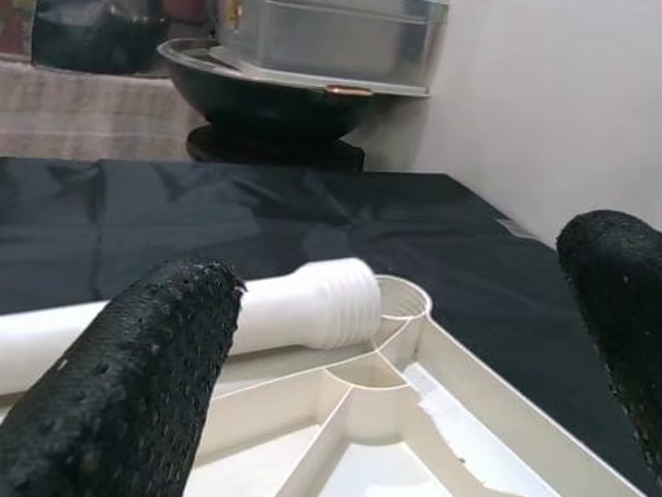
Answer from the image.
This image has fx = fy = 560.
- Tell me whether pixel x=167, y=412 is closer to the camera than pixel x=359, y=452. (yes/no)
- Yes
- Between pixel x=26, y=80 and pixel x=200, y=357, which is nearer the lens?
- Pixel x=200, y=357
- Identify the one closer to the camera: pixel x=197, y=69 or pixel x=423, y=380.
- Pixel x=423, y=380
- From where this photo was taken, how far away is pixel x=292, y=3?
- 0.731 metres
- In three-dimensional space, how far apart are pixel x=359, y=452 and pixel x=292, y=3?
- 0.620 metres
